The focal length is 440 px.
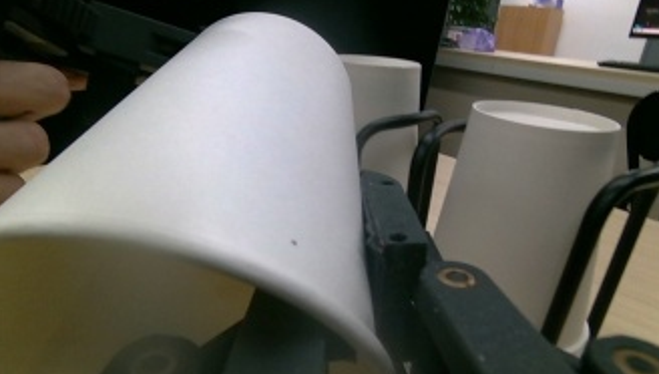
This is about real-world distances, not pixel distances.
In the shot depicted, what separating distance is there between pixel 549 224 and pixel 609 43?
2.50 metres

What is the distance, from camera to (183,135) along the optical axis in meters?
0.07

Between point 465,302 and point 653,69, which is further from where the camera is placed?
point 653,69

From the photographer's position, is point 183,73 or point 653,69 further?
point 653,69

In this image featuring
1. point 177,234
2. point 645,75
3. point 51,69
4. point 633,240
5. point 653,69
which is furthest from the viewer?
point 653,69

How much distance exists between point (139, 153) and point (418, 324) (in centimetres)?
5.3

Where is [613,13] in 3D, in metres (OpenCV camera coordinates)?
(1.377, -0.844, 2.143)

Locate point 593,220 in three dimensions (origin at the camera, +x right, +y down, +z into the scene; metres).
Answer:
(0.087, 0.011, 0.148)

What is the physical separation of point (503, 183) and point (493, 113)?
0.104ft

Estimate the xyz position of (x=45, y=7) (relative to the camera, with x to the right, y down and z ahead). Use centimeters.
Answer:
(-10.7, -6.7, 15.7)

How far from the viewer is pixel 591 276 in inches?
7.12

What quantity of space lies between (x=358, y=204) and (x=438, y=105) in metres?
1.86

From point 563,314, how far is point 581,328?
0.04m

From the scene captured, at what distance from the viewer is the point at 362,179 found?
103mm

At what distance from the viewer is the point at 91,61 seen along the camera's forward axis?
0.18 m

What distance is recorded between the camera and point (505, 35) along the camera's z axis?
2.39 meters

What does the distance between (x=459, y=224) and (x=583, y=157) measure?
52 millimetres

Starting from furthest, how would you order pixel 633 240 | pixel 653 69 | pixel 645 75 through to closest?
pixel 653 69 → pixel 645 75 → pixel 633 240

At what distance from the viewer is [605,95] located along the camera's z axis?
1.42m

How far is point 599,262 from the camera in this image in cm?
37.4

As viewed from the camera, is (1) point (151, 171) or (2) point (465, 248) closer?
(1) point (151, 171)

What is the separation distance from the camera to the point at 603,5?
2.17m

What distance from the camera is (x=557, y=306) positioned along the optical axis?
0.16m
